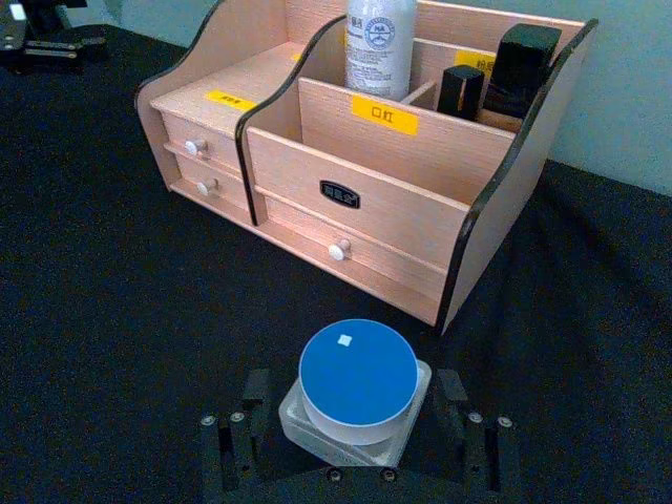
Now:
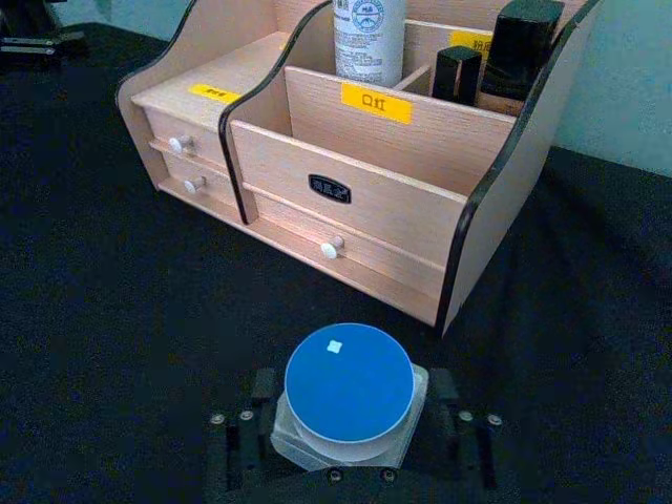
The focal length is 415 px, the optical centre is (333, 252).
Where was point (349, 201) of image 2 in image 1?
[357, 206]
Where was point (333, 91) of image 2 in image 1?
[344, 103]
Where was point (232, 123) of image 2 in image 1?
[248, 130]
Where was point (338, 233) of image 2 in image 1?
[345, 236]
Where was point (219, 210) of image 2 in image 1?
[230, 211]
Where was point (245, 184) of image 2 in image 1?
[257, 187]
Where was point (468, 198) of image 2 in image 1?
[471, 207]
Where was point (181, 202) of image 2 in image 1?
[192, 202]
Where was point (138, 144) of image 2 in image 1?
[153, 146]
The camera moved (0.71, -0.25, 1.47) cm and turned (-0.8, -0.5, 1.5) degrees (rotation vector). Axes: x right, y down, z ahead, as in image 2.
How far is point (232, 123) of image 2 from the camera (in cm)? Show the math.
In image 1: (248, 130)
Lens distortion: small
Corrected for the turn = (248, 130) rotated by (0.8, 0.5, -1.5) degrees = (248, 126)
Shift in x = 248 - 232 = 16 px
Pixels from centre = 248 - 333 = -85 px
Depth = (focal length * move right - pixels from centre * move ahead) / shift = (415 * 0.71 - (-85) * 1.47) / 16 = (294.65 - (-124.95)) / 16 = 419.6 / 16 = 26.2 cm
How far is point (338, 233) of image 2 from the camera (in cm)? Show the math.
In image 1: (345, 236)
Lens distortion: small
Corrected for the turn = (345, 236) rotated by (0.8, 0.5, -1.5) degrees = (348, 230)
Shift in x = 348 - 338 = 10 px
Pixels from centre = 348 - 333 = 15 px
Depth = (focal length * move right - pixels from centre * move ahead) / shift = (415 * 0.71 - 15 * 1.47) / 10 = (294.65 - 22.05) / 10 = 272.6 / 10 = 27.3 cm
